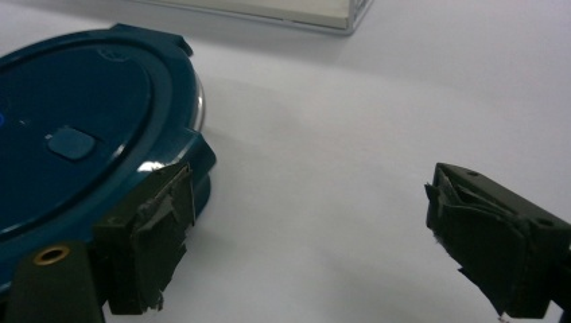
Question: Of the surface at (19, 236) and the surface at (403, 24), which is a longer way from the camera?
Answer: the surface at (403, 24)

Question: Of the surface at (434, 72) and the surface at (291, 249), which is a longer way from the camera?
Answer: the surface at (434, 72)

Question: Of the surface at (391, 115) and the surface at (282, 73), which is a longer way from the camera?
Answer: the surface at (282, 73)

Question: Report the depth value at the surface at (263, 128). Report lengths in centimeters.
Answer: 21.1 centimetres

